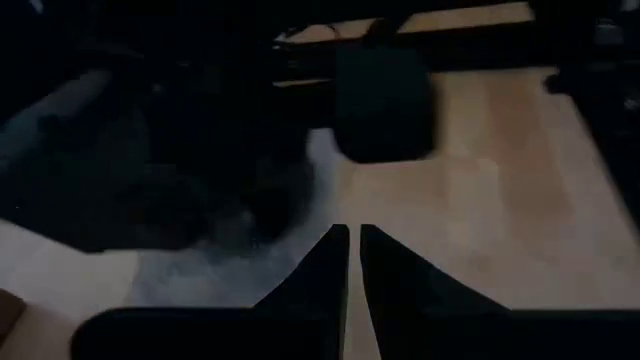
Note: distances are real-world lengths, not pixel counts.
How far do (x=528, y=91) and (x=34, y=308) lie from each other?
51.5cm

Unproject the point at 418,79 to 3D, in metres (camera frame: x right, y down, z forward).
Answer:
(0.033, -0.036, 0.113)

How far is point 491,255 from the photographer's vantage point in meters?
0.229

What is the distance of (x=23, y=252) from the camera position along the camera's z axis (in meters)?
0.330

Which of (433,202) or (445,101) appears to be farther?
(445,101)

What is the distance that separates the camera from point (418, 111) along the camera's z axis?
111 mm

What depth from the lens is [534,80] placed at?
1.153 ft

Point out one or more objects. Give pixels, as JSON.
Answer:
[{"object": "wrap", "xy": [230, 265]}]

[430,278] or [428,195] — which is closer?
[430,278]

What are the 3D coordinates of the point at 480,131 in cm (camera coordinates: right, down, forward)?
(15.4, -5.0, 31.5)

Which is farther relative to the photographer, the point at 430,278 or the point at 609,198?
the point at 609,198

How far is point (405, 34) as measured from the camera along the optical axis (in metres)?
0.439

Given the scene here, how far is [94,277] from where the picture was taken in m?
0.287

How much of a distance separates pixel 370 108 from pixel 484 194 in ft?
0.633

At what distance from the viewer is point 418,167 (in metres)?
0.300

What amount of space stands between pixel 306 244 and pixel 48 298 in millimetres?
234

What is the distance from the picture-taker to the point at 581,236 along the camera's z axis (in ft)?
0.740

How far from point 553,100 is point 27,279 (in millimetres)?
541
